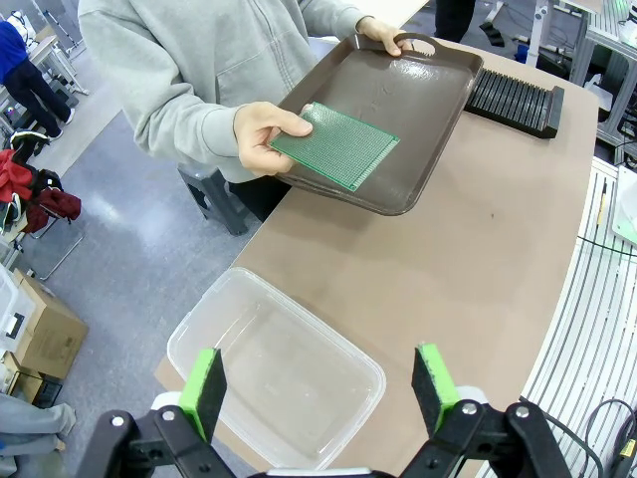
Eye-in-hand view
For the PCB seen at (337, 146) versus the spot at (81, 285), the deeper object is the spot at (81, 285).
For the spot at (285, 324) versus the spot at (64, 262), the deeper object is the spot at (64, 262).
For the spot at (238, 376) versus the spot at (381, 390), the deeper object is the spot at (238, 376).
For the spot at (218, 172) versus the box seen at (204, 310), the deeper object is the spot at (218, 172).
